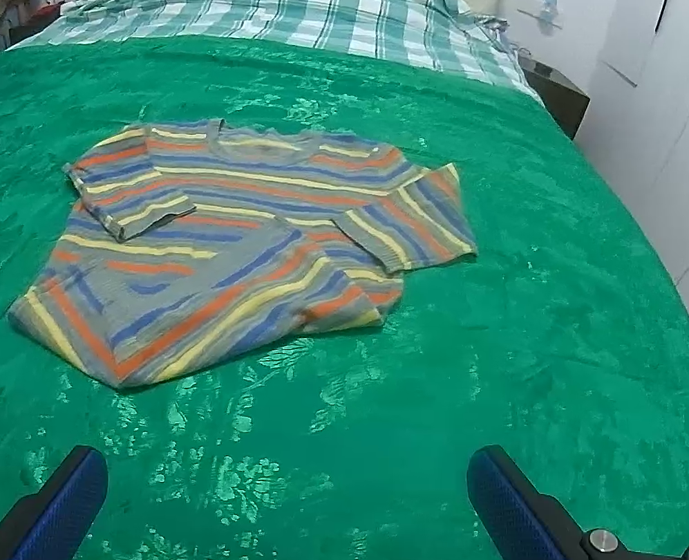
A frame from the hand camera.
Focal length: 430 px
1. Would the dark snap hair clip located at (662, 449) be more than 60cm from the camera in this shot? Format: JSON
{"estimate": null}
2. Find a striped knit sweater. Give the pixel, then the depth in cm. Format: JSON
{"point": [237, 252], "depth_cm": 40.8}
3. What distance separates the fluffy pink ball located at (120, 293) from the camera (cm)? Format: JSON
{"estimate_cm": null}
4. How far do you reckon the point at (253, 331) is from the point at (44, 34) (cm)? Format: JSON
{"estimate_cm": 152.0}
